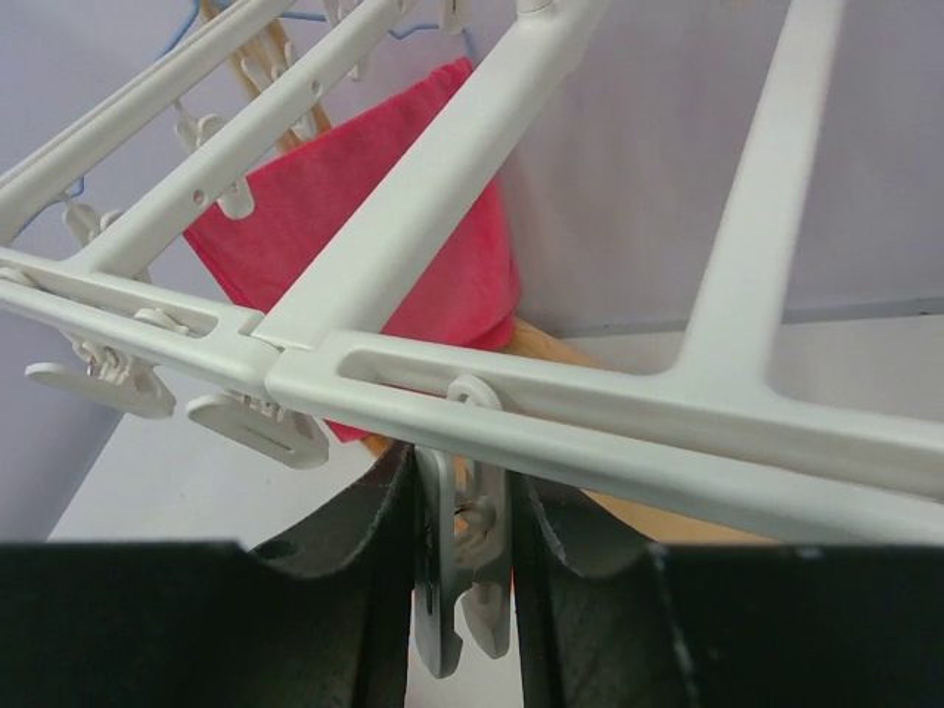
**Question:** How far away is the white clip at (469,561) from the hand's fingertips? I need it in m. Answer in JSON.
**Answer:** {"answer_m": 0.039}

